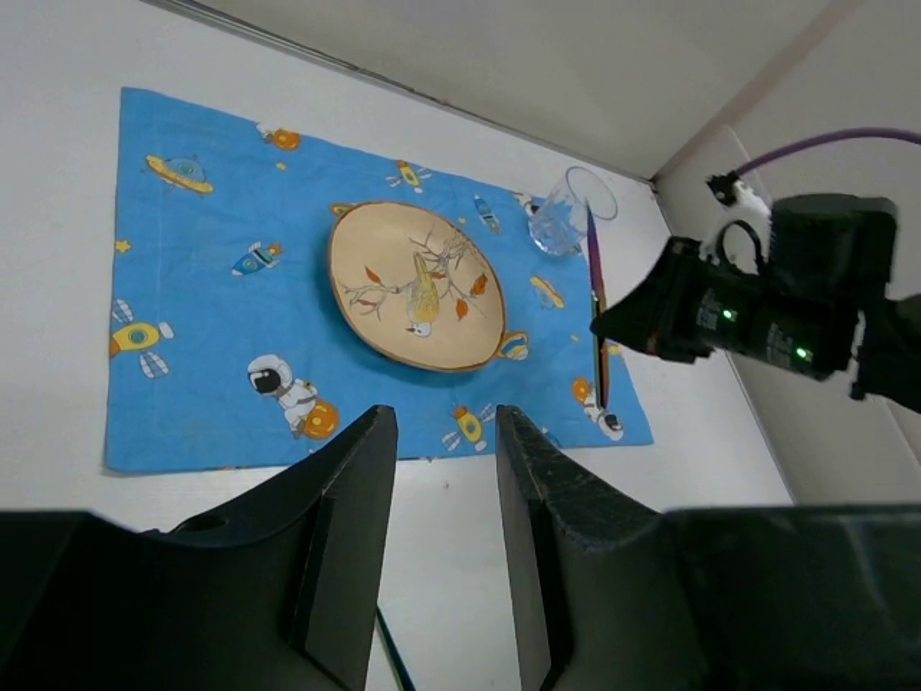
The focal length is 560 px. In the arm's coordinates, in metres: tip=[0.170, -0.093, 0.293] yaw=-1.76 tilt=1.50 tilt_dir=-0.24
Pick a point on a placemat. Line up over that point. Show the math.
Placemat: pixel (232, 200)
Going straight down, the gripper lands at: (224, 600)
Offset right in the image ~ -0.068 m
Offset up in the image ~ 0.329 m
Image right, in the arm's axes = (cos(yaw), sin(yaw)) = (cos(-1.76), sin(-1.76)) = (-0.188, -0.982)
Image up, in the arm's axes = (-sin(yaw), cos(yaw)) = (0.982, -0.188)
Move = offset right * image right + offset up * image up = -0.068 * (-0.188, -0.982) + 0.329 * (0.982, -0.188) = (0.336, 0.005) m
Goal = tip + move = (0.170, -0.093) + (0.336, 0.005) = (0.506, -0.088) m
Length of the move = sqrt(0.336**2 + 0.005**2) = 0.336 m
Lined up before moving (within 0.02 m)? 0.336 >= 0.02, so no
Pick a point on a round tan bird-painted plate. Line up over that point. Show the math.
Round tan bird-painted plate: pixel (418, 291)
Going straight down, the gripper lands at: (224, 600)
Offset right in the image ~ 0.120 m
Offset up in the image ~ 0.299 m
Image right, in the arm's axes = (cos(yaw), sin(yaw)) = (cos(-1.76), sin(-1.76)) = (-0.188, -0.982)
Image up, in the arm's axes = (-sin(yaw), cos(yaw)) = (0.982, -0.188)
Move = offset right * image right + offset up * image up = 0.120 * (-0.188, -0.982) + 0.299 * (0.982, -0.188) = (0.271, -0.174) m
Goal = tip + move = (0.170, -0.093) + (0.271, -0.174) = (0.441, -0.267) m
Length of the move = sqrt(0.271**2 + (-0.174)**2) = 0.322 m
Lined up before moving (within 0.02 m)? 0.322 >= 0.02, so no
